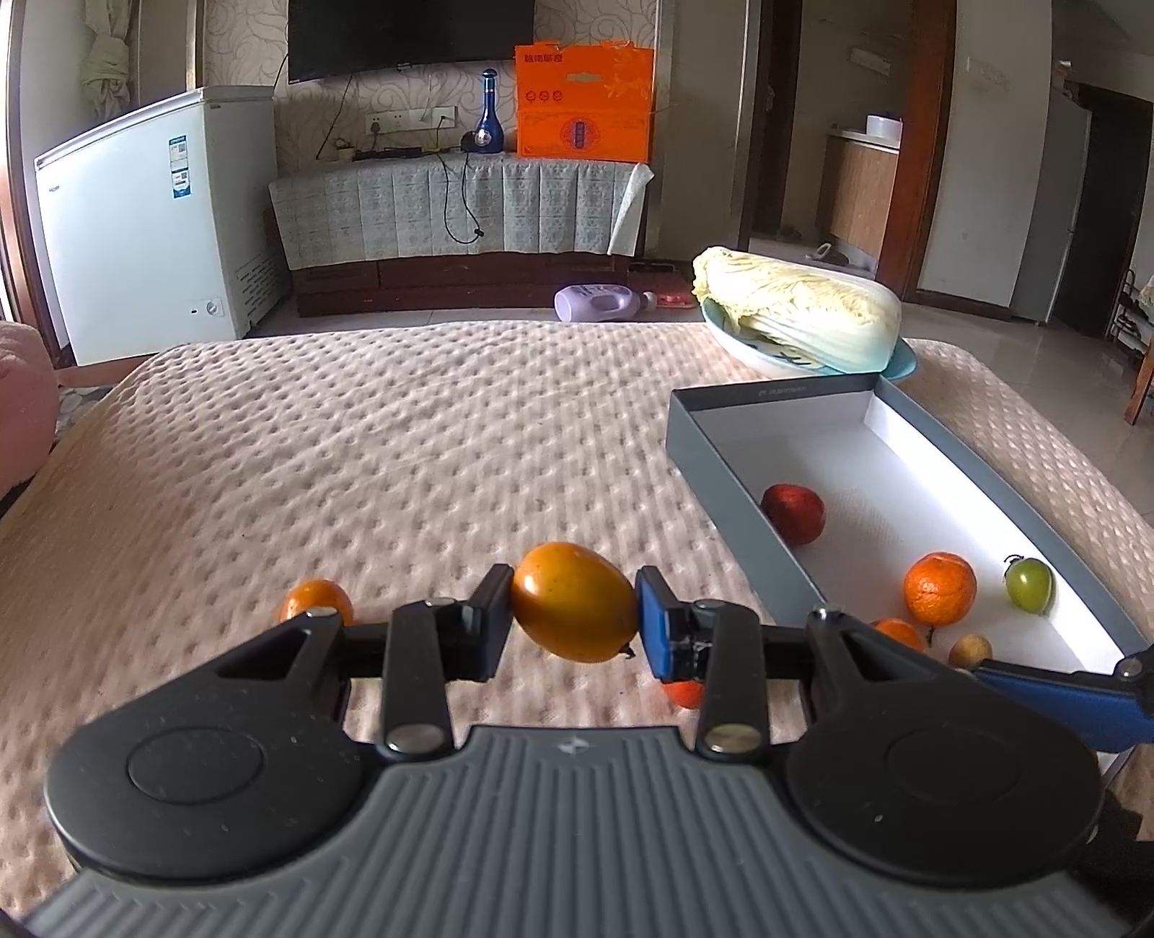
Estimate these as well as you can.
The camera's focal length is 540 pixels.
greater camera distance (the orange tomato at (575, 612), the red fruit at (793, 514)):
The red fruit
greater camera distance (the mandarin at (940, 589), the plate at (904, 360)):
The plate
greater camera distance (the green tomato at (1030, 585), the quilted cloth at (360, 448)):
The quilted cloth
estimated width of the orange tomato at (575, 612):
4 centimetres
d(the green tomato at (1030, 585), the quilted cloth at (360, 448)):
41 centimetres
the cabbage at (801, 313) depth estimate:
42 centimetres
